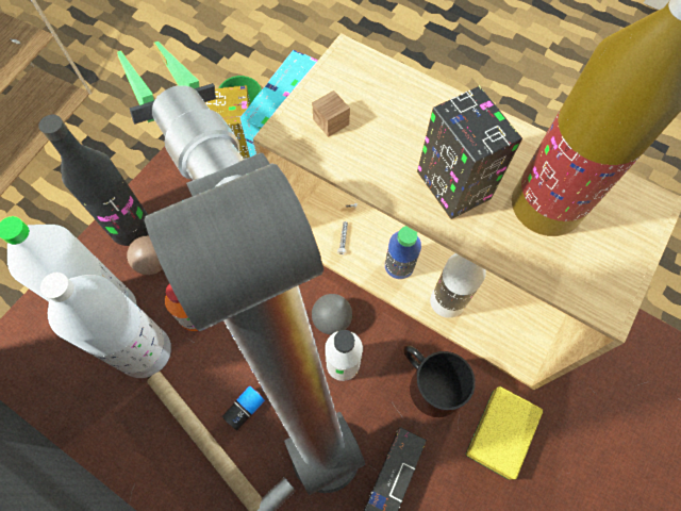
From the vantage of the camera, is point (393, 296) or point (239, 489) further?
point (393, 296)

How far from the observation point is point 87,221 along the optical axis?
6.238 ft

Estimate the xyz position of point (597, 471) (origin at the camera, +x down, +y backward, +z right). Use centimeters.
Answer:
(32.8, -82.7, 39.1)

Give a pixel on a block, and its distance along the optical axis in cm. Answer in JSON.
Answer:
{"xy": [331, 113], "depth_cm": 68.0}

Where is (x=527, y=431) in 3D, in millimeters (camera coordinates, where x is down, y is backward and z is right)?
(264, -817, 280)

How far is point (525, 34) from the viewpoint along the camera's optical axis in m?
2.261

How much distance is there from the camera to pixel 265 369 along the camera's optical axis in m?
0.427

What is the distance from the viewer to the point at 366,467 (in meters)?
0.827

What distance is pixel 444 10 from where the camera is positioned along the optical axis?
91.08 inches

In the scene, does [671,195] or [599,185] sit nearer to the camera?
[599,185]

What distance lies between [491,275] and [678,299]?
1213mm

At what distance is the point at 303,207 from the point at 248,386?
0.334m

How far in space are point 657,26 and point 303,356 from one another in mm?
369

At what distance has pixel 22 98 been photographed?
6.913 ft

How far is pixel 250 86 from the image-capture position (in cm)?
103.5

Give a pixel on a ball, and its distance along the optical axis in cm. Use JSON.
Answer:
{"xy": [144, 257], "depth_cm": 89.6}

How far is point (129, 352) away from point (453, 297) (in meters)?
0.477

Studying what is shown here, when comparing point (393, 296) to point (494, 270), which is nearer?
point (494, 270)

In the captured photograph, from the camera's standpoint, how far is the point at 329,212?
993 mm

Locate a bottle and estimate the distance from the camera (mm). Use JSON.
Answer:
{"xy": [457, 286], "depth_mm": 789}
